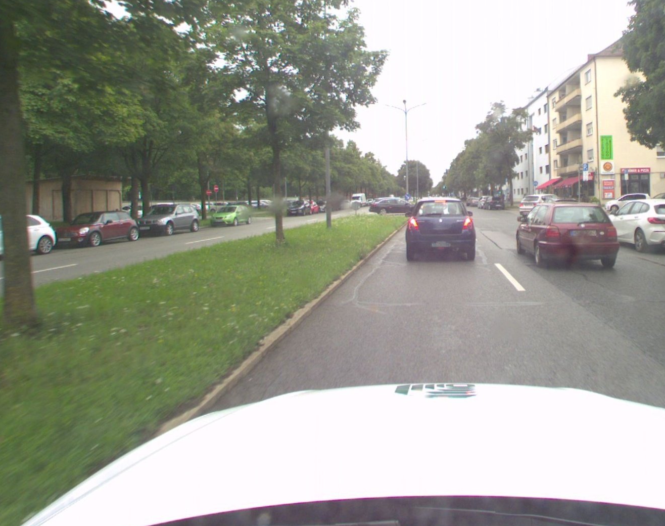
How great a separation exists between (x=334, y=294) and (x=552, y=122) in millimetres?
62782

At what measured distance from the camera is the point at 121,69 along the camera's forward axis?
5977mm

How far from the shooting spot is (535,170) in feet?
238

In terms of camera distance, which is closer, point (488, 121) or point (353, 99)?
point (353, 99)

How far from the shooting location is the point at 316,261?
1014 centimetres

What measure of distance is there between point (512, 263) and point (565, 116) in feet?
182

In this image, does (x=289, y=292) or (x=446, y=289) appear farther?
(x=446, y=289)

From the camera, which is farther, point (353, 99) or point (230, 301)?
point (353, 99)

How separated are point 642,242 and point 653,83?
10.5 m

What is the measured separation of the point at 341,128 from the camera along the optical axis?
13.2m

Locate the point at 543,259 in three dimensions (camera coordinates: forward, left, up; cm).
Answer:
(925, -422, 3)

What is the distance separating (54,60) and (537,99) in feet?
242

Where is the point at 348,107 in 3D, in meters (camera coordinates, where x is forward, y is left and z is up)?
(12.19, -0.44, 3.87)

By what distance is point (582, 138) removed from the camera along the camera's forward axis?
158ft

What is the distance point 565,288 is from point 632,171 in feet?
146

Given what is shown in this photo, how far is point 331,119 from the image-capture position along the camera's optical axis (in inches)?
456

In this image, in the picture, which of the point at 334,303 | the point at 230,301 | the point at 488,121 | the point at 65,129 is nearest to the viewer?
the point at 230,301

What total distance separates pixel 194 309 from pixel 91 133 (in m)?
20.5

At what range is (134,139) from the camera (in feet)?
79.8

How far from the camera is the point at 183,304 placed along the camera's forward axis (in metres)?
7.00

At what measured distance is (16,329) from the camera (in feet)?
17.9

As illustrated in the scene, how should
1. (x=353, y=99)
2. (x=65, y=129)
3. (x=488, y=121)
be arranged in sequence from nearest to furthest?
(x=353, y=99) → (x=65, y=129) → (x=488, y=121)

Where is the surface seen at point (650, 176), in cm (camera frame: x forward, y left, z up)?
(4268, -3124, 804)
